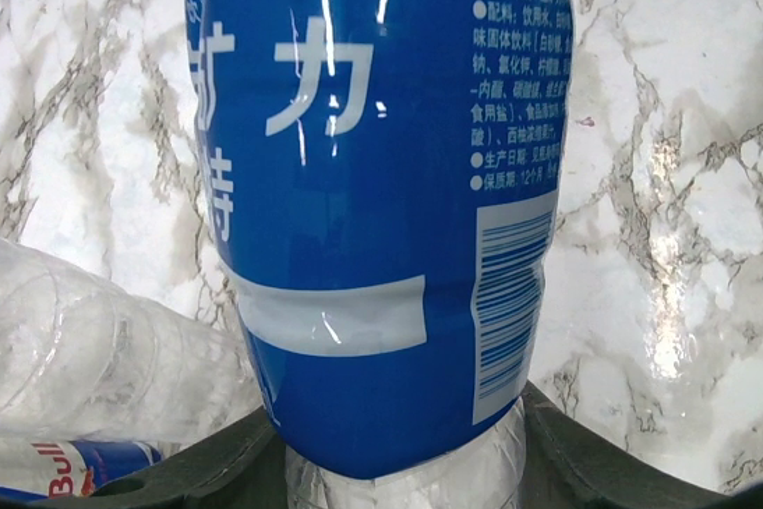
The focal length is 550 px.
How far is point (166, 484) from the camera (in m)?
0.076
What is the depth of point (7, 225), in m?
0.370
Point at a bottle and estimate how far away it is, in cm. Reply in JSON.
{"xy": [91, 361], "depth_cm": 18.7}
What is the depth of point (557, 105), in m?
0.075
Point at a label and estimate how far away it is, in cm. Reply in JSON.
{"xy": [380, 120], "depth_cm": 6.1}
